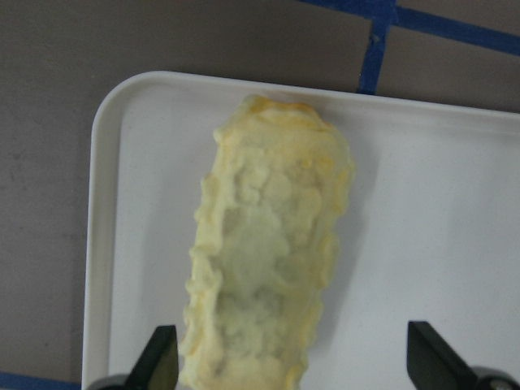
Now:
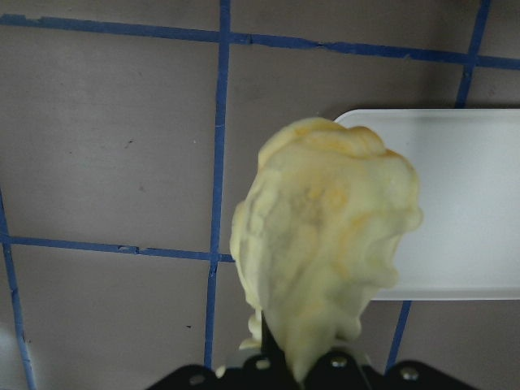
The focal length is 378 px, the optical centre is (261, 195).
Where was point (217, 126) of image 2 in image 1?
out of view
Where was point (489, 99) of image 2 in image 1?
[417, 90]
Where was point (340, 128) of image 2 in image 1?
moved
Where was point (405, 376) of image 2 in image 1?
on the gripper
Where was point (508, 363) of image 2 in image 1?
out of view
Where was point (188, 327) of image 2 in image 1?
out of view
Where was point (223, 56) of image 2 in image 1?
out of view
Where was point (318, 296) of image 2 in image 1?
moved
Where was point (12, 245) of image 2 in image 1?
out of view
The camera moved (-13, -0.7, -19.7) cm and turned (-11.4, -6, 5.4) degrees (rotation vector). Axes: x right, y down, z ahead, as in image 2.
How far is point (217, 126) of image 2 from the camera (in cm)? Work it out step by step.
In image 1: out of view, so can't triangulate
Depth by eye ~ 38.7 cm
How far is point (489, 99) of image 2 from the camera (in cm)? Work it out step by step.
In image 1: (417, 90)
Lens distortion: small
Without the rotation = (417, 90) rotated by (11.4, 6, -5.4) degrees = (466, -24)
Shift in y = -24 - 99 = -123 px
Pixels from centre = -24 - 195 = -219 px
Depth = (focal length * move down - pixels from centre * move ahead) / shift = (378 * (-0.7) - (-219) * (-19.7)) / (-123) = (-264.6 - 4314.3) / (-123) = -4578.9 / (-123) = 37.2 cm
